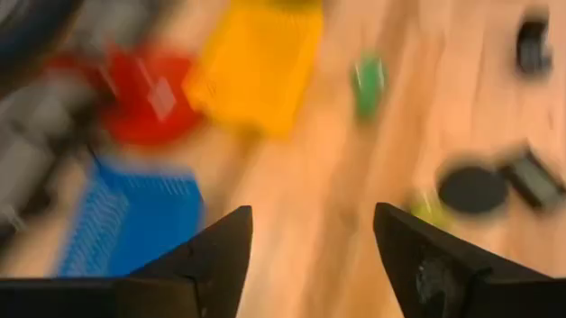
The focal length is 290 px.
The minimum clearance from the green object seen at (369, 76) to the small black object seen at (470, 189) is 9.9 centimetres.
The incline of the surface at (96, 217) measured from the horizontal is 80°.
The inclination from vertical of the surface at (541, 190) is 90°.
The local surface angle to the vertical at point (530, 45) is 78°.
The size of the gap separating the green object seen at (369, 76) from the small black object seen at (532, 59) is 14.4 centimetres.
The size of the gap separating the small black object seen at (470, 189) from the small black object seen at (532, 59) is 12.6 centimetres.
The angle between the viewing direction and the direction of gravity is 22°.
